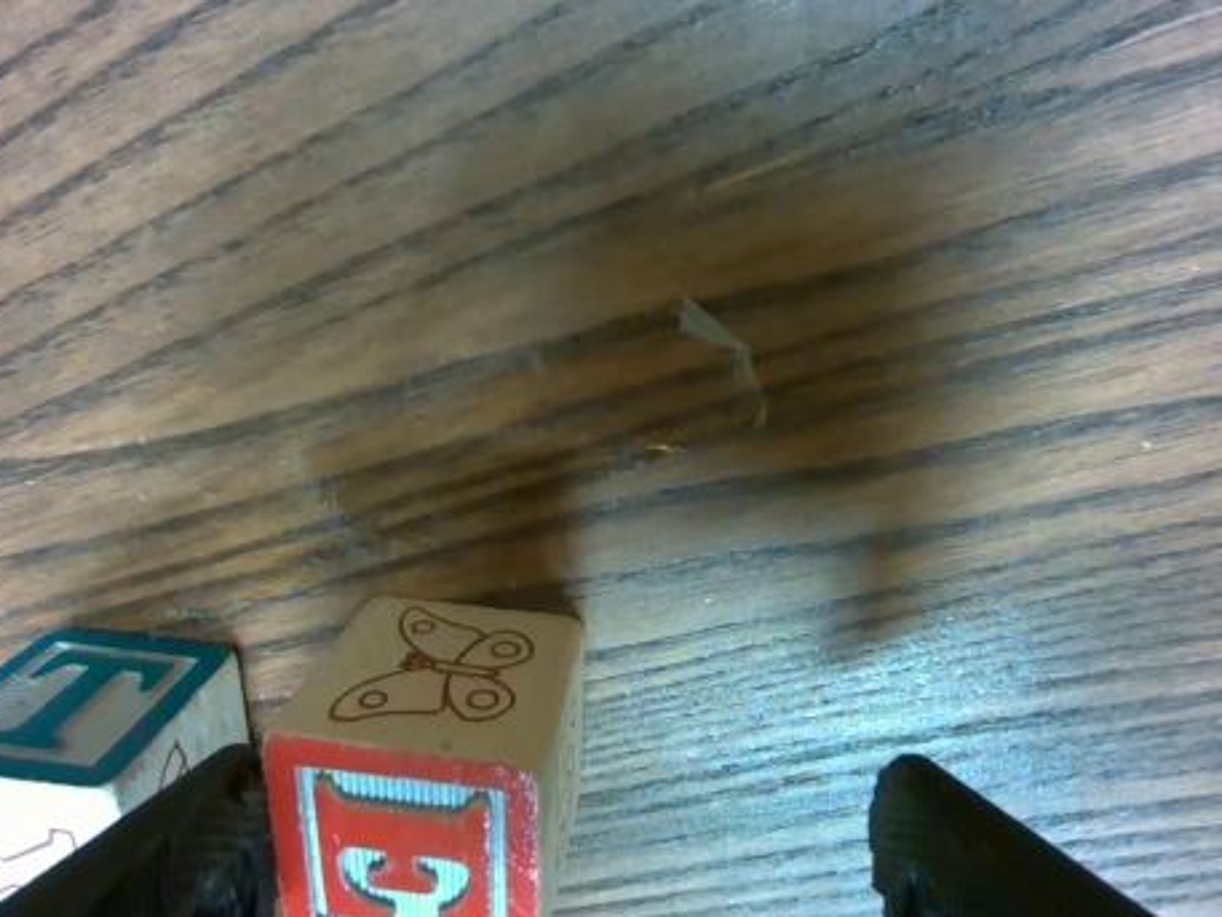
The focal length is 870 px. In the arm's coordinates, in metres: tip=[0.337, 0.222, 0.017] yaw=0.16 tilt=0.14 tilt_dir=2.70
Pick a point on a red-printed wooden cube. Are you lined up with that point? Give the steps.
Red-printed wooden cube: at (407, 816)
Going straight down, the gripper lands at: (598, 766)
Offset right in the image: about -0.018 m
Offset up in the image: about 0.004 m
Image right, in the arm's axes = (cos(yaw), sin(yaw)) = (cos(0.16), sin(0.16)) = (0.987, 0.159)
Image up, in the arm's axes = (-sin(yaw), cos(yaw)) = (-0.159, 0.987)
Move = offset right * image right + offset up * image up = -0.018 * (0.987, 0.159) + 0.004 * (-0.159, 0.987) = (-0.018, 0.001) m
New position = tip + move = (0.337, 0.222) + (-0.018, 0.001) = (0.319, 0.223) m
Length of the move = sqrt((-0.018)^2 + 0.001^2) = 0.018 m
Lined up (within 0.02 m)? 0.018 < 0.02, so yes
